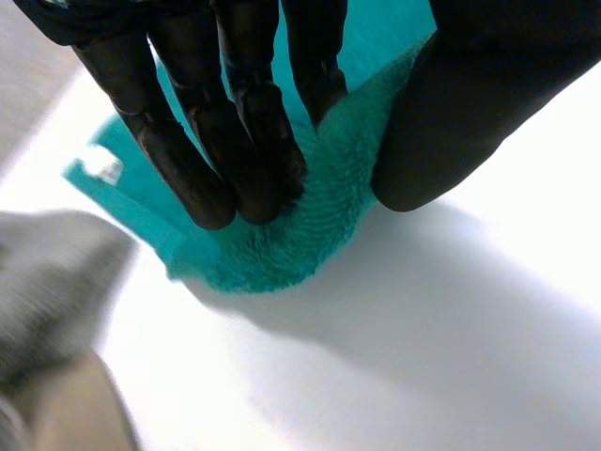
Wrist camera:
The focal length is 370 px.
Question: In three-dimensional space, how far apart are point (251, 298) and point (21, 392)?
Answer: 11.8 centimeters.

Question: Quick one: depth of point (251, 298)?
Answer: 17.8 centimeters.

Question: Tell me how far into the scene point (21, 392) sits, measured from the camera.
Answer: 17.4 centimeters.

